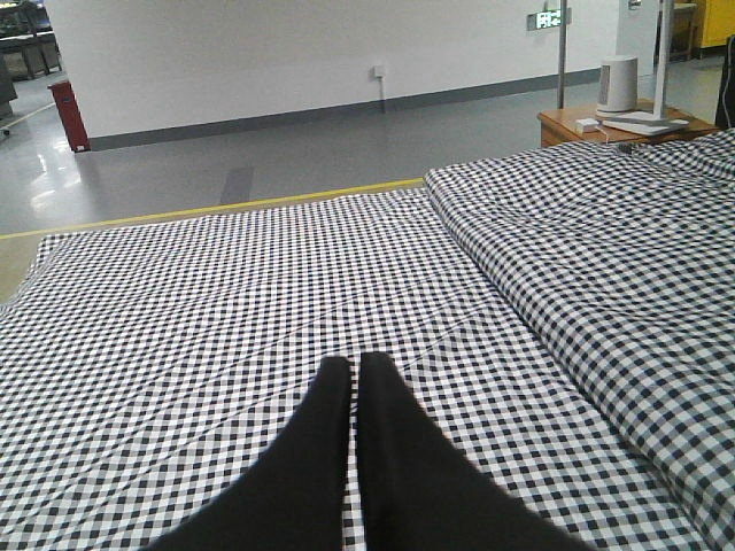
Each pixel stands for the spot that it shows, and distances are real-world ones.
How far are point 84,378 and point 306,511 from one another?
3.268 ft

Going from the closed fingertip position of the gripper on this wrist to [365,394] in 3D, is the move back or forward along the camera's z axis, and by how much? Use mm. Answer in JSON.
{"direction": "back", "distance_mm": 20}

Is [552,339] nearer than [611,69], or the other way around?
[552,339]

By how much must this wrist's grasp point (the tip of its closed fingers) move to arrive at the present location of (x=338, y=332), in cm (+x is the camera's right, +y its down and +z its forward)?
(-3.2, 10.5, 84.6)

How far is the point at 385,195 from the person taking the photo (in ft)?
5.024

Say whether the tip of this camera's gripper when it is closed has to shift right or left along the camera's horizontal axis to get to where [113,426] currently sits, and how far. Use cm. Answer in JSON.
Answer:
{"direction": "left", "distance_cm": 34.9}

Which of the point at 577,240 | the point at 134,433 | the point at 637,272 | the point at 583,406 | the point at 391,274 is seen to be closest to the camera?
the point at 583,406

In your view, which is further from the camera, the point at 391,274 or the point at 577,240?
the point at 391,274

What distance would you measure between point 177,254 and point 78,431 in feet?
1.944

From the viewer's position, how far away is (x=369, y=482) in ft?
0.317

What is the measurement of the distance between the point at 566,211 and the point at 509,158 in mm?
339

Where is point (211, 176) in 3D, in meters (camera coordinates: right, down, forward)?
(-0.935, -0.497, 3.666)

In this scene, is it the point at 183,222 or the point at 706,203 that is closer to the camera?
the point at 706,203

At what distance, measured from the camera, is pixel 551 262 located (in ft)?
3.107

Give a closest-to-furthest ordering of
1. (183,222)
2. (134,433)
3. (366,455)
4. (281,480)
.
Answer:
(281,480) < (366,455) < (134,433) < (183,222)

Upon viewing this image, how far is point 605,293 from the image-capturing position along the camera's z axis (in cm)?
83.7

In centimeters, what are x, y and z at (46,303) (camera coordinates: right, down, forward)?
(-65.2, 10.6, 120.3)

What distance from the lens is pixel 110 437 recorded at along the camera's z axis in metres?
0.798

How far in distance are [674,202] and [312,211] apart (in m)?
0.824

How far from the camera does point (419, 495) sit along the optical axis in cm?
6.9

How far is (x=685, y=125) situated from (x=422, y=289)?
3.844ft

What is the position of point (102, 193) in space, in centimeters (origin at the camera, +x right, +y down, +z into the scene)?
(-165.0, -38.9, 370.8)

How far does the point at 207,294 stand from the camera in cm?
114.9

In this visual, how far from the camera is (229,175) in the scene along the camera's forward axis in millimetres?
3640

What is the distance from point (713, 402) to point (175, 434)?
657 millimetres

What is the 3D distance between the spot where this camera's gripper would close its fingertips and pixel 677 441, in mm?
600

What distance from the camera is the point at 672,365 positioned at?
2.176ft
